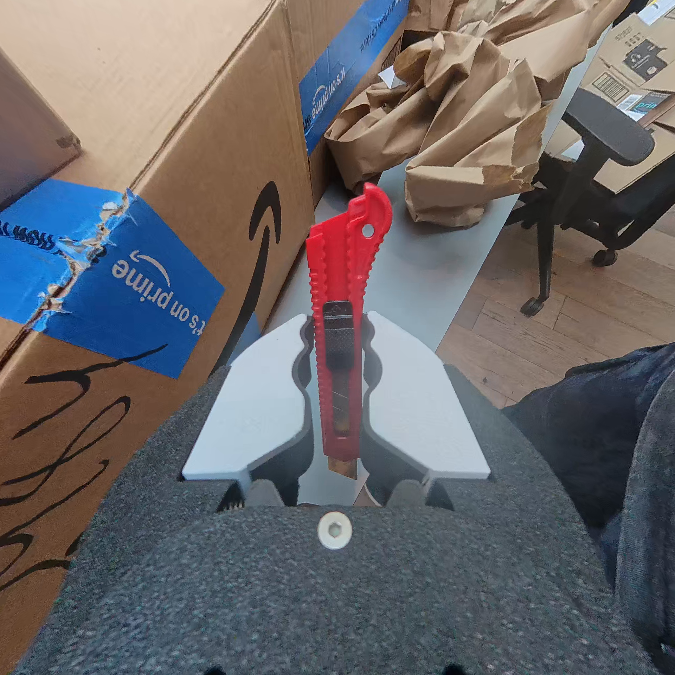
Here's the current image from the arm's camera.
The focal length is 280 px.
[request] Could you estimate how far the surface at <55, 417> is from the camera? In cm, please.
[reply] 12.2
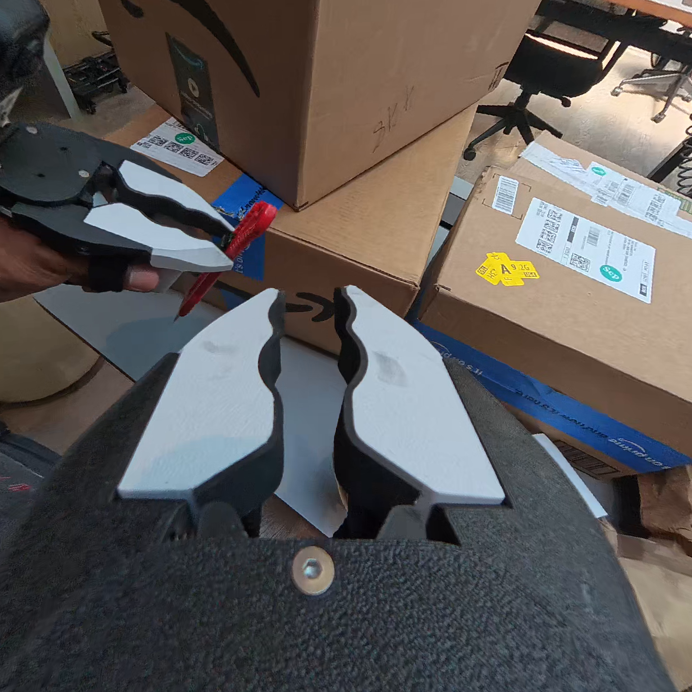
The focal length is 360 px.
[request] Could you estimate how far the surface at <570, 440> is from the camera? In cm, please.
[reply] 48.9
